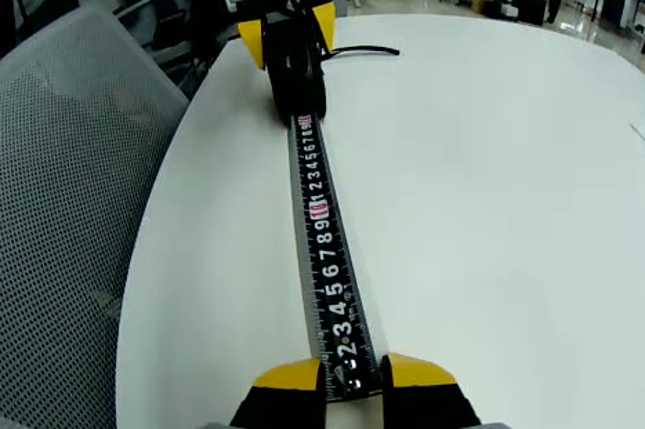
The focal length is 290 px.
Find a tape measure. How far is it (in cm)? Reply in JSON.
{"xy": [332, 300], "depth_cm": 13.3}
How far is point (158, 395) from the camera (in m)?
0.113
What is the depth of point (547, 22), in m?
3.071
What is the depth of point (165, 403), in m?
0.110
